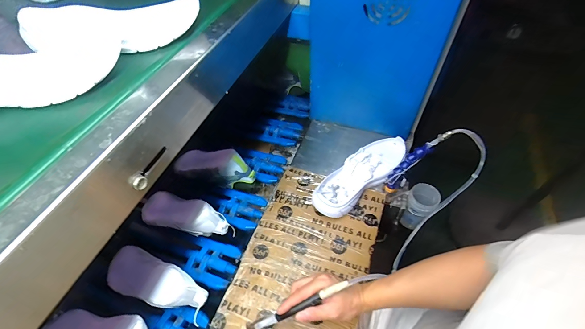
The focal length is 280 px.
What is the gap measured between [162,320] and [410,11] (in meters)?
0.769

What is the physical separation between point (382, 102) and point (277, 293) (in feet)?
1.790

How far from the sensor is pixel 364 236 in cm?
60.6

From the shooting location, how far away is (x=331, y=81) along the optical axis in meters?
0.739

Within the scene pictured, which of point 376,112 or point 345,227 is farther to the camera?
point 376,112

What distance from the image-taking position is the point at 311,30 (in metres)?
0.647

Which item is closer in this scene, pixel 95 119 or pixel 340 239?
pixel 95 119

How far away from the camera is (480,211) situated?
1.338m

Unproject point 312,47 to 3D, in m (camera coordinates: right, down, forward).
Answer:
(0.048, -0.282, 0.678)

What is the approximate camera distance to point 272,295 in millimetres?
532

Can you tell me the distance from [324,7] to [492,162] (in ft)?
3.373

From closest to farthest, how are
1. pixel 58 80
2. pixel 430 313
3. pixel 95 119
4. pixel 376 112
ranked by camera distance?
pixel 95 119, pixel 58 80, pixel 430 313, pixel 376 112

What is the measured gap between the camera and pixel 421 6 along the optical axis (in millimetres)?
522

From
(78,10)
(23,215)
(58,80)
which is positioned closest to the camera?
(23,215)

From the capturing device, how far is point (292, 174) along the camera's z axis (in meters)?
0.714

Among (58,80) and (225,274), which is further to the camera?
(225,274)

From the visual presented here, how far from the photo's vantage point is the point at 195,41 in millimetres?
397

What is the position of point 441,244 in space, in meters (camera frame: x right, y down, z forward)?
(0.707, 0.382, 1.336)

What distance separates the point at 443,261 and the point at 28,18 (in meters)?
0.680

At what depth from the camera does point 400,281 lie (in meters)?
0.452

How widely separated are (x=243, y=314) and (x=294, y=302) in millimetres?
120

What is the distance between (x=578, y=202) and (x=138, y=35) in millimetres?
1631

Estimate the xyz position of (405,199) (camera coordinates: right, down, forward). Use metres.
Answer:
(0.290, 0.089, 0.722)
